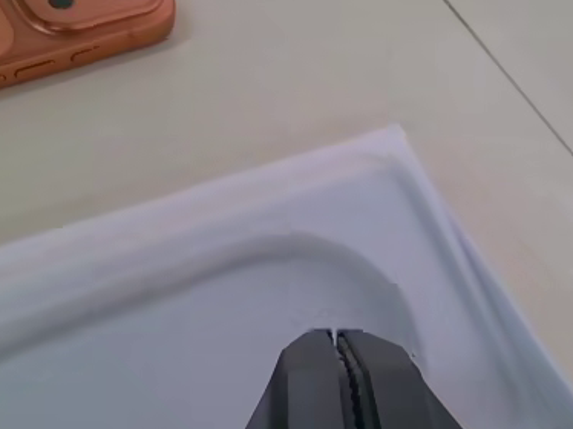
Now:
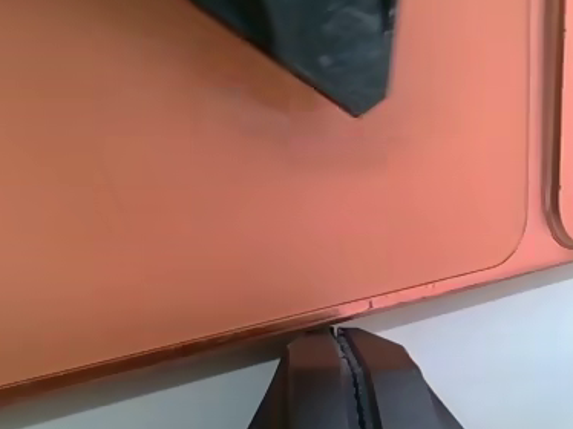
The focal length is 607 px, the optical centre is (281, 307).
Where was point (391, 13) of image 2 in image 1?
out of view
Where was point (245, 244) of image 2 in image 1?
out of view
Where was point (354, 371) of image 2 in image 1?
on the gripper
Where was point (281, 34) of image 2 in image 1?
out of view
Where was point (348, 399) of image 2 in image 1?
on the gripper
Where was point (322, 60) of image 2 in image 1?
out of view
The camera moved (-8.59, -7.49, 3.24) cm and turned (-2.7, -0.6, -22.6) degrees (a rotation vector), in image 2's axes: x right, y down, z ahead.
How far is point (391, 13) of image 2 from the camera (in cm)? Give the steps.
In image 1: out of view, so can't triangulate
Estimated depth ≈ 7.3 cm
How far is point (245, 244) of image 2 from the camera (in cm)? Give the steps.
In image 1: out of view, so can't triangulate
Estimated depth ≈ 8.7 cm
